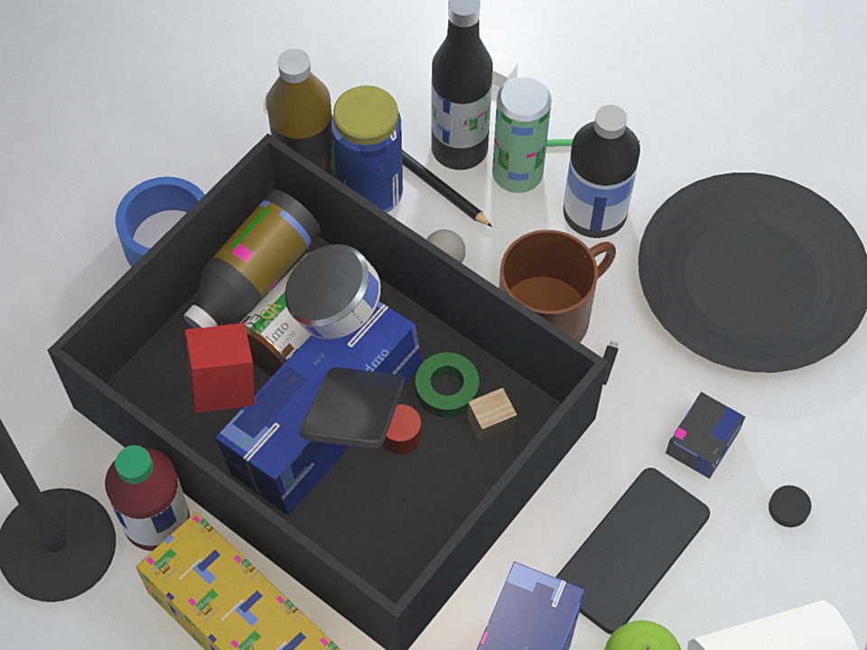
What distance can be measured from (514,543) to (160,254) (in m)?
0.422

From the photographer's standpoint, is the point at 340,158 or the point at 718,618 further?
the point at 340,158

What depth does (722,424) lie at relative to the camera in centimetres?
149.0

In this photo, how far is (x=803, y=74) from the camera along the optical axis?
5.652ft

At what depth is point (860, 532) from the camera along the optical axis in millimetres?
1473

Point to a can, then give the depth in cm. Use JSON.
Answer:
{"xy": [332, 292], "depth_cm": 144.7}

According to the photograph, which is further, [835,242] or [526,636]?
[835,242]

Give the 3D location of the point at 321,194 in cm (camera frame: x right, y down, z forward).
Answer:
(-10.7, -12.6, 154.0)

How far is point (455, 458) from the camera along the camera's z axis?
1504 mm

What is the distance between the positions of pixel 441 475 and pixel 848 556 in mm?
381

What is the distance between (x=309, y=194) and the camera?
5.117 ft

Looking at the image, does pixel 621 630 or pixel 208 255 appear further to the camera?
pixel 208 255

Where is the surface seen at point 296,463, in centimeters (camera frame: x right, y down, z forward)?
(-12.2, 12.4, 142.5)

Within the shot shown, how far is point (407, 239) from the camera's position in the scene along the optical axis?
1488 mm

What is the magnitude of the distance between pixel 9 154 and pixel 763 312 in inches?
31.17

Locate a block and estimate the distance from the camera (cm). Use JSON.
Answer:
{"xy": [491, 415], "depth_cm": 148.6}

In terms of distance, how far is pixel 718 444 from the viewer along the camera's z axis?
1480 millimetres

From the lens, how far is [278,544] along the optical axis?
1392 mm

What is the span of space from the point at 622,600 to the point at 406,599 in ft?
0.738
